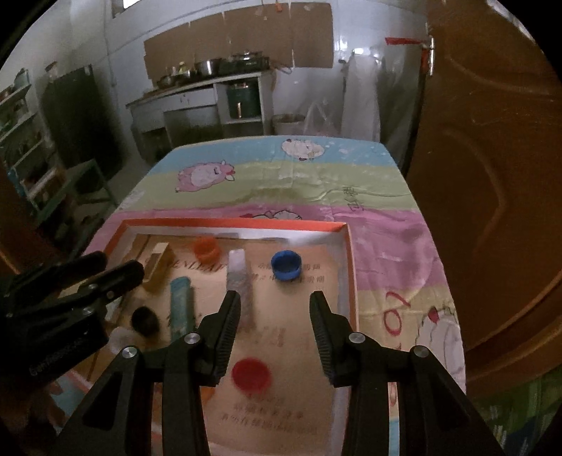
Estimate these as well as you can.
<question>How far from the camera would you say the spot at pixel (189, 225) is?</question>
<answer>9.8 in</answer>
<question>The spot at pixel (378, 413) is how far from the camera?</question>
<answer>1.6 in</answer>
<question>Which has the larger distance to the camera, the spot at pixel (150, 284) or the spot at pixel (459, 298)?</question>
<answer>the spot at pixel (459, 298)</answer>
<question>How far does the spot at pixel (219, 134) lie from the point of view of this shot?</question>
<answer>68.0 in</answer>
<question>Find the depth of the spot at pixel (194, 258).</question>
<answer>9.3 in</answer>
